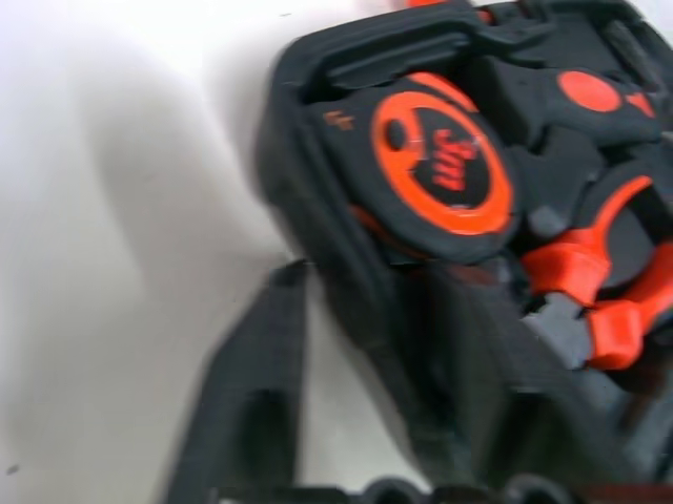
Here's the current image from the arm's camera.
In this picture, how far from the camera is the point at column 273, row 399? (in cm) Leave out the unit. 6.1
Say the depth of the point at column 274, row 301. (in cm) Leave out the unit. 7.8
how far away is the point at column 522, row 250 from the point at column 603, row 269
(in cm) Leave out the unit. 2.3
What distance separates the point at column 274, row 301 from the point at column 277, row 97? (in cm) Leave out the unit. 4.9
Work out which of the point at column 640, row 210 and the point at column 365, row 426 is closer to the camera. point at column 365, row 426
